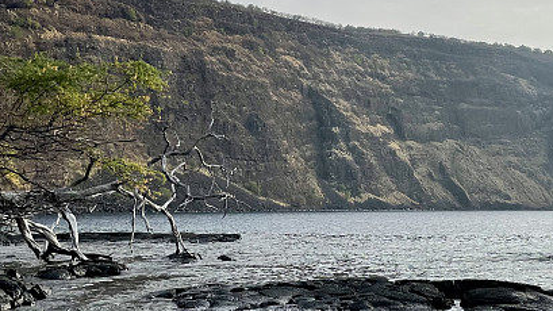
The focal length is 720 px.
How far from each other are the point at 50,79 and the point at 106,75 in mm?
3070

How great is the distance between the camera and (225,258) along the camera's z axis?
45.4m

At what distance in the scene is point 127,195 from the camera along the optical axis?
126ft

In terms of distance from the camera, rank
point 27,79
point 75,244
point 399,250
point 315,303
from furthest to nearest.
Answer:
point 399,250
point 75,244
point 27,79
point 315,303

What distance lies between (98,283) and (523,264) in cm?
2636

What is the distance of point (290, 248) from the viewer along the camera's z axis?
56.9m

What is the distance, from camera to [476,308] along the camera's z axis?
24703mm

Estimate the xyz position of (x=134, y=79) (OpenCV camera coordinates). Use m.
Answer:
(-6.28, -3.42, 32.81)

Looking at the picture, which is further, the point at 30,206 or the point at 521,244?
the point at 521,244

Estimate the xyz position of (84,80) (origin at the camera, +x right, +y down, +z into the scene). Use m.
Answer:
(-8.62, -3.41, 33.47)

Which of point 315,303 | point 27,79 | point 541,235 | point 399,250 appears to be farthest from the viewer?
point 541,235

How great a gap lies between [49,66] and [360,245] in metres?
34.4

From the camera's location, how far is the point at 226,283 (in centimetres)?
3245

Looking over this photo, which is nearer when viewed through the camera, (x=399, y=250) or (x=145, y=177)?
(x=145, y=177)

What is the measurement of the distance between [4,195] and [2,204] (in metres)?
0.40

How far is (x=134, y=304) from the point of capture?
26.1 metres

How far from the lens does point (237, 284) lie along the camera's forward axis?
105ft

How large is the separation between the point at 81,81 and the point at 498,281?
20.2 meters

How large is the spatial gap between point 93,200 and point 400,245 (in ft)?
111

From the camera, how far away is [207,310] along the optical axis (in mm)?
25126

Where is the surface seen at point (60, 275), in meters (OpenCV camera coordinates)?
(-10.07, 5.60, 34.95)

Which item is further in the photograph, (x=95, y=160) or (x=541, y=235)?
(x=541, y=235)

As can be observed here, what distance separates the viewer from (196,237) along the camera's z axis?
63.9m
